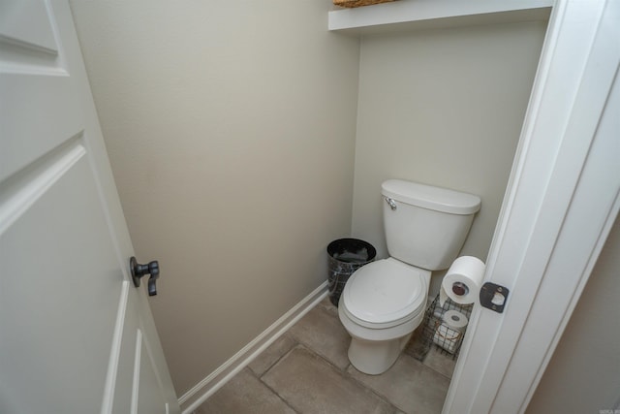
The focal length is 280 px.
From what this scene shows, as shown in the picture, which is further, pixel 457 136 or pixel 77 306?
pixel 457 136

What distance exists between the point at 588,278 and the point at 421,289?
926mm

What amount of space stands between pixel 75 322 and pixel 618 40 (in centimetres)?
83

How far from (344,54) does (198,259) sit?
1.30m

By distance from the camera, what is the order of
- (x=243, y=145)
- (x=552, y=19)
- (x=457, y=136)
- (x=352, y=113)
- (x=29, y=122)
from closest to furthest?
(x=29, y=122) < (x=552, y=19) < (x=243, y=145) < (x=457, y=136) < (x=352, y=113)

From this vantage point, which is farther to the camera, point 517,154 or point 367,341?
point 367,341

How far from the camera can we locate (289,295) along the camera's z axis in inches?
66.4

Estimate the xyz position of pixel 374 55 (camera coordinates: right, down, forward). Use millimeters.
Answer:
(367, -861, 1596)

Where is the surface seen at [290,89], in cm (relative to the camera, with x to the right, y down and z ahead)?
(-9, -55, 131)

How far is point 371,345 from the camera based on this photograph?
140cm

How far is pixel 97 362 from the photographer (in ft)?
1.27

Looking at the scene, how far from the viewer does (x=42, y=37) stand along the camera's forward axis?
38 centimetres

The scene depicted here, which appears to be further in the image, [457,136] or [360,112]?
[360,112]

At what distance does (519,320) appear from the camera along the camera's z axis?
591 millimetres

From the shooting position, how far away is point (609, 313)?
1.84ft

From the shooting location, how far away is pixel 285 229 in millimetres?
1515

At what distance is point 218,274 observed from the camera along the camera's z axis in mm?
1256

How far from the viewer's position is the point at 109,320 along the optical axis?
0.47 metres

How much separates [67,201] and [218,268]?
91cm

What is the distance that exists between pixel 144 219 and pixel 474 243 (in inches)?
62.8

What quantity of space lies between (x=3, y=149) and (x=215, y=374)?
4.70 ft

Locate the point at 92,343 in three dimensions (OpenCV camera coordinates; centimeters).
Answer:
(-30, 19, 38)

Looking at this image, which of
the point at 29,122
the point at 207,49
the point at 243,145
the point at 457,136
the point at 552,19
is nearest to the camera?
the point at 29,122
